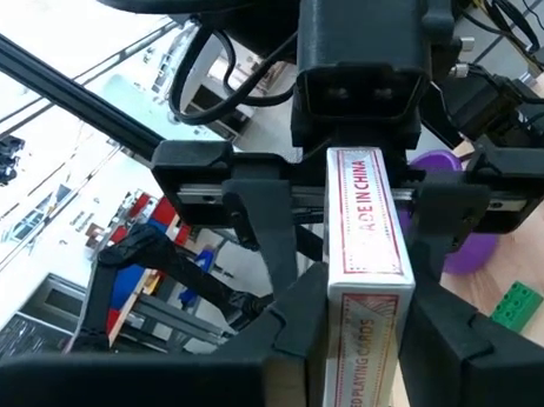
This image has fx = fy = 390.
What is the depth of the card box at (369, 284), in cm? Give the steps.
Real size ≈ 1.9 cm
Endpoints: (327, 284), (413, 286)
Apparent size = √((413 − 327)² + (286 − 284)²) = 86 px
Distance = focal length × real size / apparent size = 390 × 1.9 / 86 = 8.6 cm
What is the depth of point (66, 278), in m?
4.457
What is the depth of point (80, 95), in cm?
54.0
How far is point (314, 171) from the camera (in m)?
0.181
